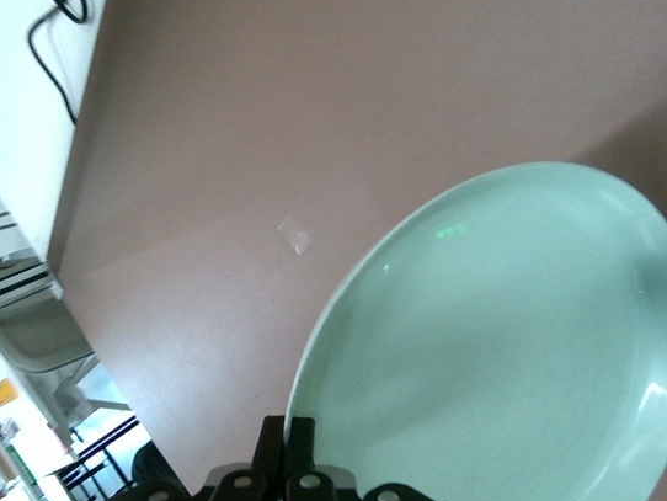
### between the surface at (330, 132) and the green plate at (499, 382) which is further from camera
surface at (330, 132)

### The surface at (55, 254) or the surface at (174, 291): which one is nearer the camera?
surface at (174, 291)

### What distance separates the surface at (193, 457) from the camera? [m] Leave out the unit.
0.778

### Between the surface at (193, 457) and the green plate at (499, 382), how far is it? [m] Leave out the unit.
0.731

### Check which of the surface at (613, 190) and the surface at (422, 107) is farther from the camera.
surface at (422, 107)

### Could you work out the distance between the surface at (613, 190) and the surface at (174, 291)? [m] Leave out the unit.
0.504

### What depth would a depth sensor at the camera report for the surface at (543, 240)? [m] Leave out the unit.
0.164

